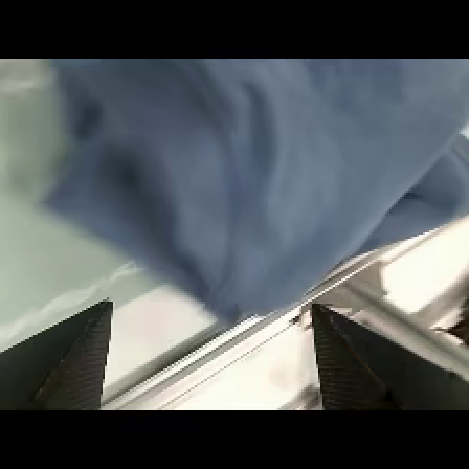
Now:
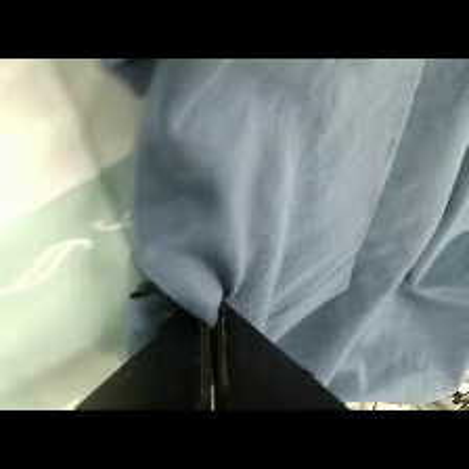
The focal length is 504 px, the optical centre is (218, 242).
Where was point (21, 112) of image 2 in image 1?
out of view
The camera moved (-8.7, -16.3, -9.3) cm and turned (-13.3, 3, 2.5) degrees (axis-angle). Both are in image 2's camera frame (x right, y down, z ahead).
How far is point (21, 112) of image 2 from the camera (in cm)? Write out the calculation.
Match in image 1: out of view, so can't triangulate
Depth ~ 11.9 cm
